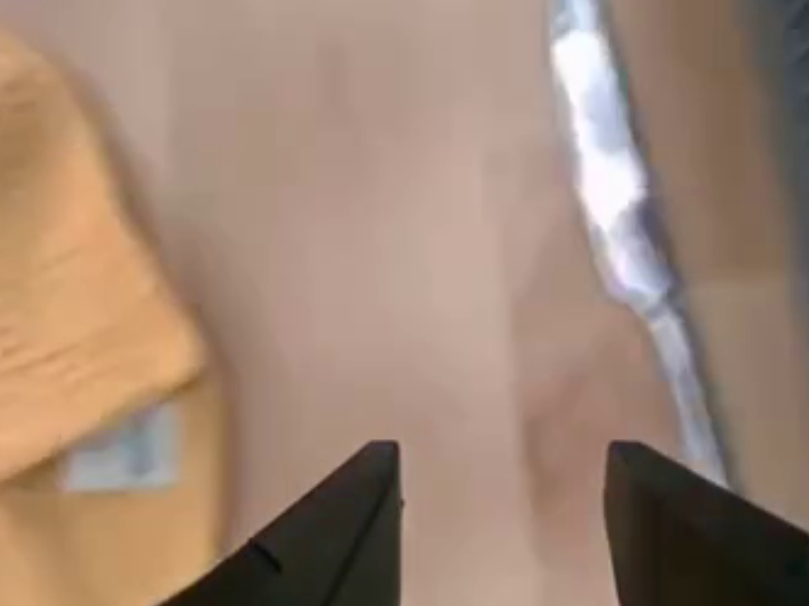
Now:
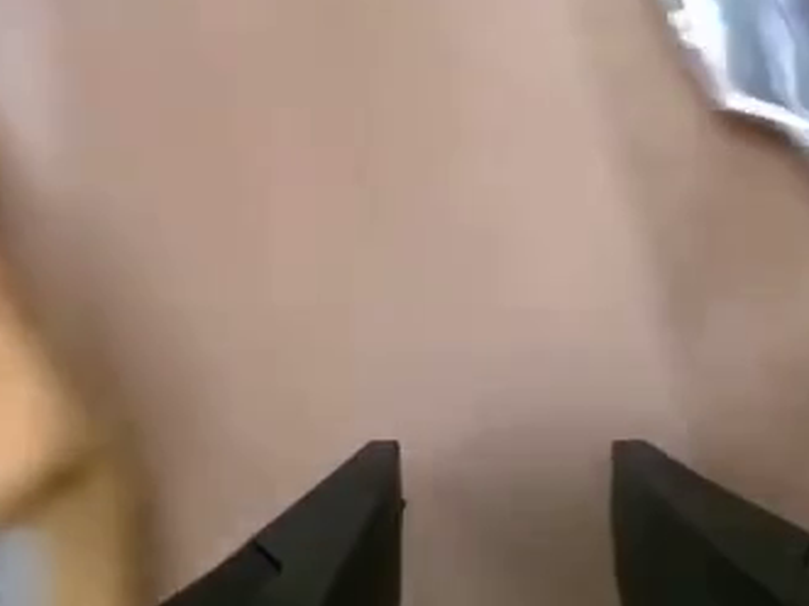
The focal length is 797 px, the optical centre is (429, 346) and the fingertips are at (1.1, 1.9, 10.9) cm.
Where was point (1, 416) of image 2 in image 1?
[167, 343]
